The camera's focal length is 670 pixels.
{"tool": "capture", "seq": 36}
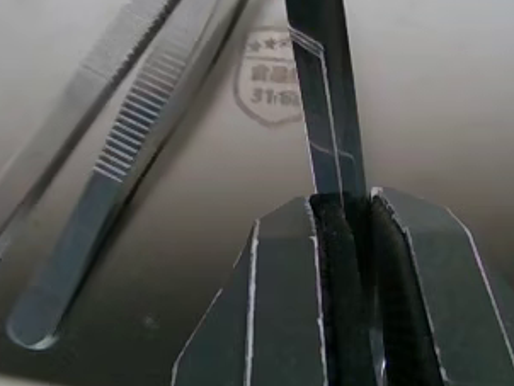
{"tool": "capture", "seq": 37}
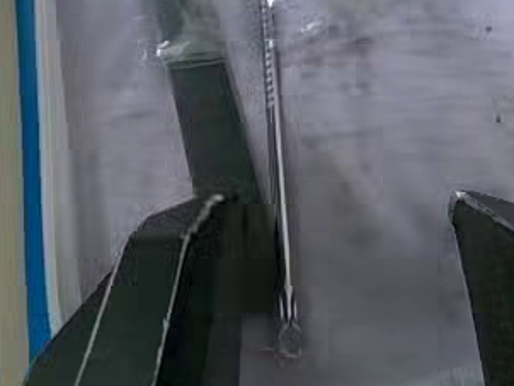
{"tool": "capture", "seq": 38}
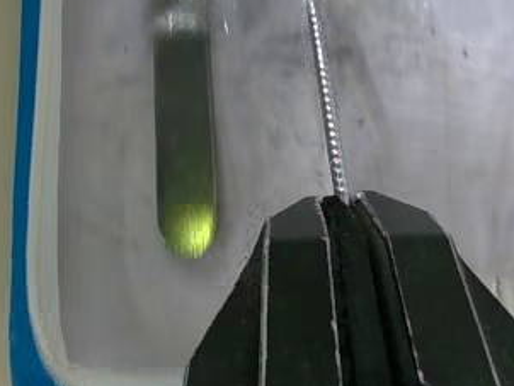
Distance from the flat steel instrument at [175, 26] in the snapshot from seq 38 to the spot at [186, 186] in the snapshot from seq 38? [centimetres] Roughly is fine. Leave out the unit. 3
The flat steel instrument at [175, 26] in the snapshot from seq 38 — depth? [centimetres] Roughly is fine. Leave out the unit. 12
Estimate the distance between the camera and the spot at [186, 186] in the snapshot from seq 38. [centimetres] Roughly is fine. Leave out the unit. 12
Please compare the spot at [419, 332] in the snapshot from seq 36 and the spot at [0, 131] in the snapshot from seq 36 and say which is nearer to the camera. spot at [419, 332] in the snapshot from seq 36
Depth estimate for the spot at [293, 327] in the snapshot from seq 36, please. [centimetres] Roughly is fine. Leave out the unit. 7
